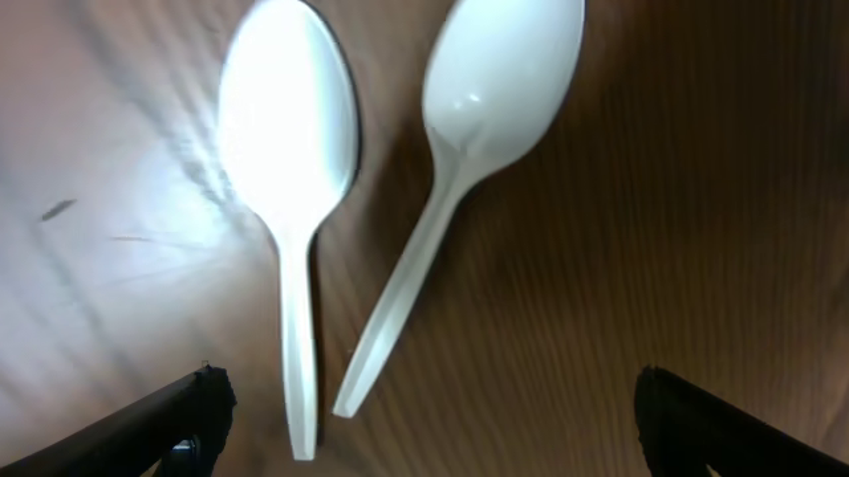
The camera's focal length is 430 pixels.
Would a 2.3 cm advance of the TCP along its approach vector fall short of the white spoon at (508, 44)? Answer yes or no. Yes.
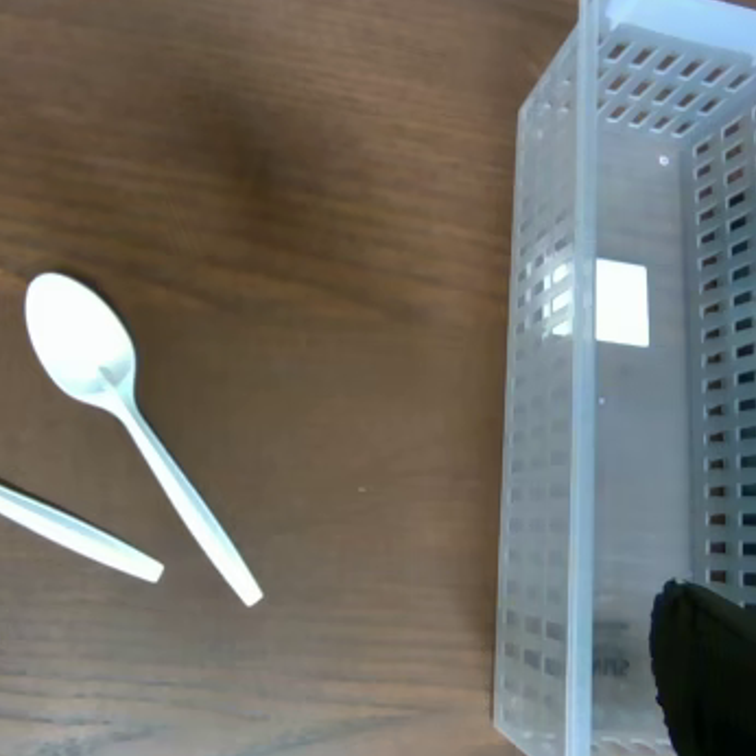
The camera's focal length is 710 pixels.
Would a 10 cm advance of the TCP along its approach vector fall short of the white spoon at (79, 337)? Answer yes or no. Yes.
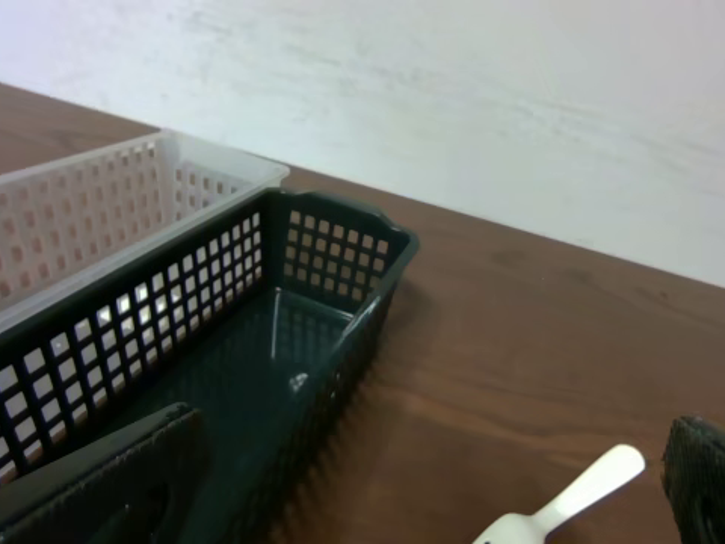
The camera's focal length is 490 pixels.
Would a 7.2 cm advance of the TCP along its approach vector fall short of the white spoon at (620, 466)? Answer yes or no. Yes.
